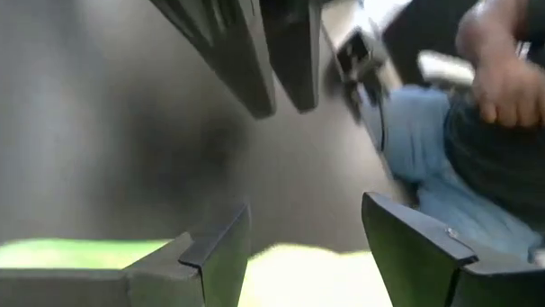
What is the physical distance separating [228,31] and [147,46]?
0.151 meters

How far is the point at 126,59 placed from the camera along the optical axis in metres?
0.221

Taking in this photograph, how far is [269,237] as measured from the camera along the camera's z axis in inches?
7.73

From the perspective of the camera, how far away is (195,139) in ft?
0.692

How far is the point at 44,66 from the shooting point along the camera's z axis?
0.192 metres

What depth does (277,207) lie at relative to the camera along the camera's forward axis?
8.30 inches

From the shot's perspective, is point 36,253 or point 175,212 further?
point 175,212

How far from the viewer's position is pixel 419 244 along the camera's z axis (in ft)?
0.224

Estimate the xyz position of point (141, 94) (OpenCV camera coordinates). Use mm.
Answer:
(-94, -43, 211)

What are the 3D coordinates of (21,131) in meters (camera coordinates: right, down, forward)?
(-0.143, -0.012, 0.166)

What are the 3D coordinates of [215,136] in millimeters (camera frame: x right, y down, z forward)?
(-43, -13, 219)

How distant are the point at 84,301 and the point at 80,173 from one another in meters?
0.159

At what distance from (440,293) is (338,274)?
0.128 meters

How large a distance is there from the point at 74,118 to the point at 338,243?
0.198m

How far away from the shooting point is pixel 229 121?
23.2cm

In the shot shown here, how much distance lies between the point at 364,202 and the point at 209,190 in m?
0.119

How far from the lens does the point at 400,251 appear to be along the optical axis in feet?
0.253

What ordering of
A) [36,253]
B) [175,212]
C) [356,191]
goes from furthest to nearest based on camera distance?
1. [356,191]
2. [175,212]
3. [36,253]

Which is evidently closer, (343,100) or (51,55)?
(51,55)

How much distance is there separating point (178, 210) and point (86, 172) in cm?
5.6

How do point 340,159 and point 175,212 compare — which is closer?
point 175,212

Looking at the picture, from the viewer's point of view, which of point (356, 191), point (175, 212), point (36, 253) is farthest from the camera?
point (356, 191)

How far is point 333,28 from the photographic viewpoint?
1.227 ft
